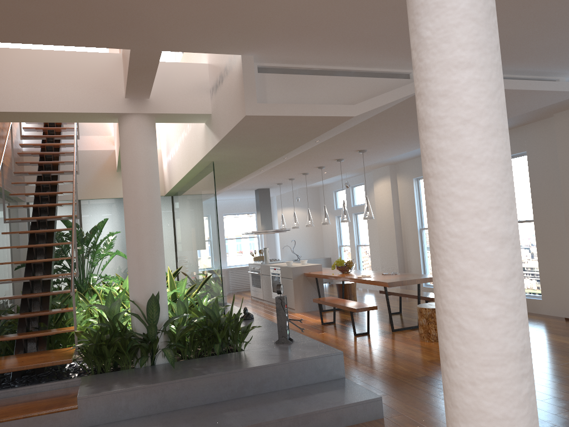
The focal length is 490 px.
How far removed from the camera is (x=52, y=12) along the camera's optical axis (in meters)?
2.70

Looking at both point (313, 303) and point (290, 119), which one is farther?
point (313, 303)

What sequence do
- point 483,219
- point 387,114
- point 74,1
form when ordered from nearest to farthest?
point 483,219 < point 74,1 < point 387,114

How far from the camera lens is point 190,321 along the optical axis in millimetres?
4540

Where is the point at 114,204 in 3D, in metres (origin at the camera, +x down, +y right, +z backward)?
(-0.16, -2.89, -8.40)

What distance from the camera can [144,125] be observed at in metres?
4.40

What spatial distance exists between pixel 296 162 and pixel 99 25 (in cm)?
490

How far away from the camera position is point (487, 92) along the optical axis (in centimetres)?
58

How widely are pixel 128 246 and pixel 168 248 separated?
4350mm

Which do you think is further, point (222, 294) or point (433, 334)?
point (433, 334)

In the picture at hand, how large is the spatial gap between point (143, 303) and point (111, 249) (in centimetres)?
439

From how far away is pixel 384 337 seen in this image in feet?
20.8

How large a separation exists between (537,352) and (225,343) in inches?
125

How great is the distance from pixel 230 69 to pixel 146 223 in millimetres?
1523

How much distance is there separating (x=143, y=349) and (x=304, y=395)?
140cm

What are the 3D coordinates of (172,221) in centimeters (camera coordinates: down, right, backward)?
(14, -198, -871)

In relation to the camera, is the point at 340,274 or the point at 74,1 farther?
the point at 340,274

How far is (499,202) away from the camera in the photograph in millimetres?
570

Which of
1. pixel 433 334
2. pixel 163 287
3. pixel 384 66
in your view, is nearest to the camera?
pixel 384 66

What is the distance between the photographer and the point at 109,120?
14.9 feet

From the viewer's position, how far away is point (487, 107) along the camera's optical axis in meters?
0.57

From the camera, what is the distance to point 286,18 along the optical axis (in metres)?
3.01

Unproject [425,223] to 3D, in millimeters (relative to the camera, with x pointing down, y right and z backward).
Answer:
(190, 2748, -9613)
